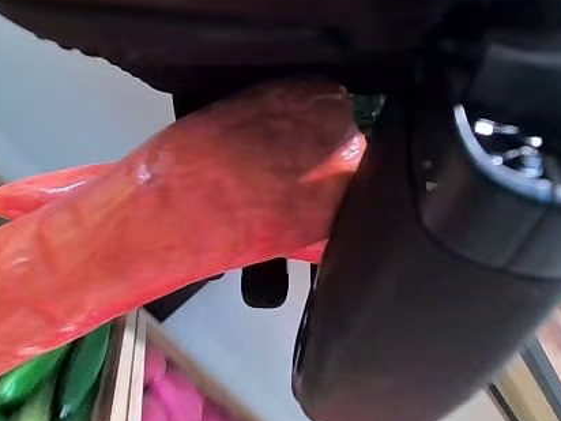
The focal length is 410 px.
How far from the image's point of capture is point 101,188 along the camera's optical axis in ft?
0.282

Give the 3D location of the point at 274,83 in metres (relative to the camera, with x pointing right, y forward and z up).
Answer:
(-0.001, 0.079, 0.024)

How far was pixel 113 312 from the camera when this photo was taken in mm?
95

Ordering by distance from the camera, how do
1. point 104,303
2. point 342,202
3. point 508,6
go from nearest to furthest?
point 508,6
point 342,202
point 104,303

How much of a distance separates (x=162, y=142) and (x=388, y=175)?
0.161 ft

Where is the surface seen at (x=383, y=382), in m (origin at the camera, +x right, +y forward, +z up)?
(0.018, 0.074, -0.031)

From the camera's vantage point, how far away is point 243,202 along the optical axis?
79mm

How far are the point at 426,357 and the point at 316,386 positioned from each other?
2.7cm

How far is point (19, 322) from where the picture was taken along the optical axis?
3.77 inches

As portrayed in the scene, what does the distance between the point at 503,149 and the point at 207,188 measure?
5.1 centimetres

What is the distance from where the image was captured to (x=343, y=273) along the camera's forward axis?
68 mm

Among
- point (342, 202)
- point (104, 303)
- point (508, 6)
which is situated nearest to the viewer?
point (508, 6)

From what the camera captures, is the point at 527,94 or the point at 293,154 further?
the point at 293,154

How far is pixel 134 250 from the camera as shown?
8.4 centimetres

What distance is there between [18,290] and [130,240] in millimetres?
32

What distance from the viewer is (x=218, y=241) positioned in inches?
3.25

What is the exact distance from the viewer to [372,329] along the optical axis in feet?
0.220

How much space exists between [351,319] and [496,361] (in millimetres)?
23

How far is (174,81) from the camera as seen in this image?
0.080 meters

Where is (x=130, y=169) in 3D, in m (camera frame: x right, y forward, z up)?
(-0.031, 0.086, 0.008)

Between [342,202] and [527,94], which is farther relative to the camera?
[342,202]

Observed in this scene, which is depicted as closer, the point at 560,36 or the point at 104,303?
the point at 560,36

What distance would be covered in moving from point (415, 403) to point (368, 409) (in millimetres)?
10
